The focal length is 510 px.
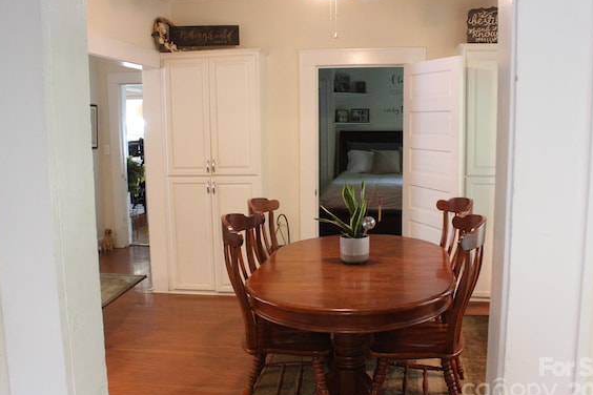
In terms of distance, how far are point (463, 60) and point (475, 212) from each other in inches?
46.8

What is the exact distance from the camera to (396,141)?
26.2 feet

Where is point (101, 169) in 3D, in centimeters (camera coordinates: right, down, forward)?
(-237, -34, 625)

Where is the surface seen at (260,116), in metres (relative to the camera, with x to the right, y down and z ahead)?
(-0.30, -0.68, 4.27)

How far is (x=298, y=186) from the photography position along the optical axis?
14.9 ft

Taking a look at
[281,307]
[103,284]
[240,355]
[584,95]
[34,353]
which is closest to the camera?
[584,95]

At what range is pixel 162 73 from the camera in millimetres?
4326

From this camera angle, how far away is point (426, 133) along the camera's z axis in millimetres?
4089

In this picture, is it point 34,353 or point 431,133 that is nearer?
point 34,353

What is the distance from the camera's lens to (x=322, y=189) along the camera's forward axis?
6707 millimetres

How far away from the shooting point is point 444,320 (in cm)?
261

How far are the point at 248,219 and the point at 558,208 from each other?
1.89 meters

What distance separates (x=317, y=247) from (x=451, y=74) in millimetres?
1831

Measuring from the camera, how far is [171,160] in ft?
14.5

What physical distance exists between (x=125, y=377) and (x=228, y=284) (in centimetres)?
153

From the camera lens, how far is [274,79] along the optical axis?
448 centimetres

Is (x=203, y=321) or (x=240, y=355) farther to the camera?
(x=203, y=321)

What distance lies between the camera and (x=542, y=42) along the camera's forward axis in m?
0.71

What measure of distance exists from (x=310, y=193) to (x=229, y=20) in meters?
1.68

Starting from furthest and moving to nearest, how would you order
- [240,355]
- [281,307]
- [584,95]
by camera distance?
1. [240,355]
2. [281,307]
3. [584,95]

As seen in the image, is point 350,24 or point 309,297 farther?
point 350,24

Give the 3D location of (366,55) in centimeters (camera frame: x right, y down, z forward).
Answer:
(59, -121, 428)

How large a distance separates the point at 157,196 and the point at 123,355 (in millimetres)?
1578
